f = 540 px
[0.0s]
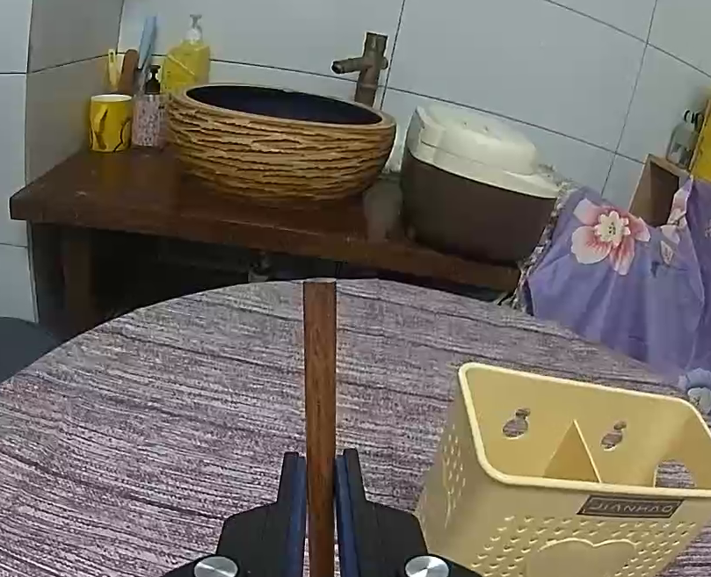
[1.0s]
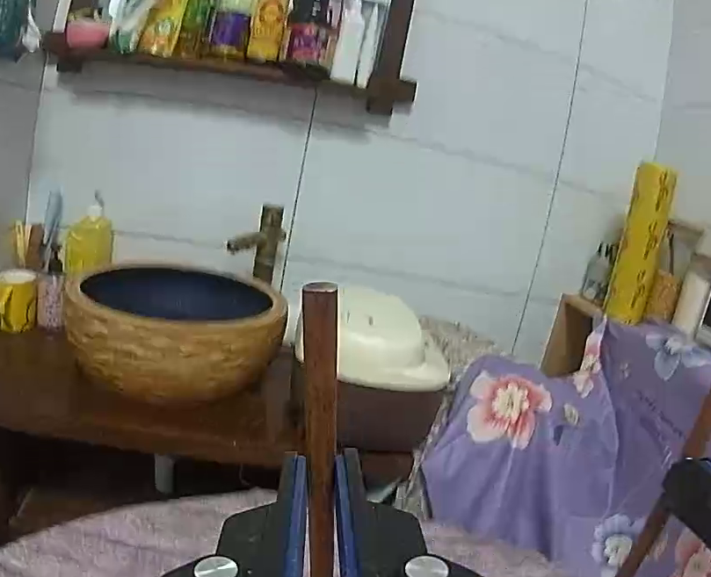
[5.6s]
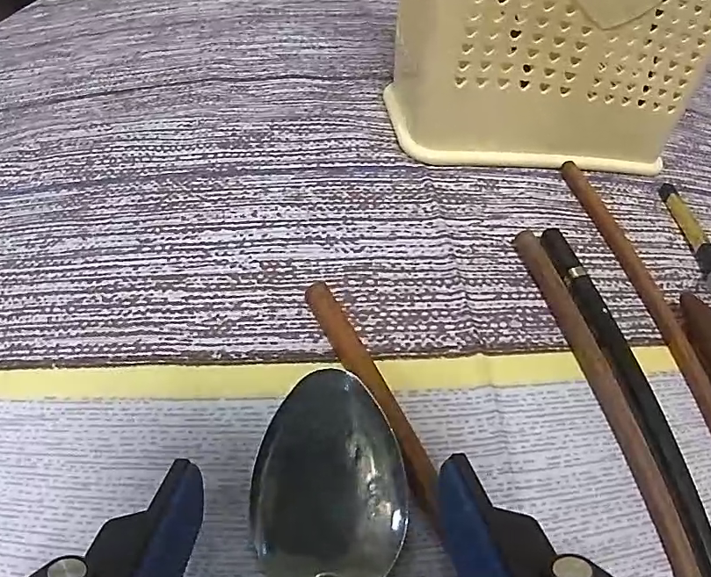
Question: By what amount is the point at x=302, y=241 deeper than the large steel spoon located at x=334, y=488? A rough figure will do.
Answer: about 0.07 m

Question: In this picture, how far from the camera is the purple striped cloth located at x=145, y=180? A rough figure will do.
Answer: about 0.20 m

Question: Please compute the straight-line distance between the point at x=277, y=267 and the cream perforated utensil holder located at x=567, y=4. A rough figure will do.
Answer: about 0.14 m

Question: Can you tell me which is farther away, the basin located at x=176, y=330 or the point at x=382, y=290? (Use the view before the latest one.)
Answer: the point at x=382, y=290

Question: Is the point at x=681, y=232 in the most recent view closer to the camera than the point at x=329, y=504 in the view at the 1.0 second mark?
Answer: no

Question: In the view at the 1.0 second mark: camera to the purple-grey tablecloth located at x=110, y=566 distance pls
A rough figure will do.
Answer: about 0.43 m

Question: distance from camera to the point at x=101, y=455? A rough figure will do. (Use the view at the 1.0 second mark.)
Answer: about 0.99 m

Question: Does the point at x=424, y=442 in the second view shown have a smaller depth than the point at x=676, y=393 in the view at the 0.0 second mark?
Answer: no

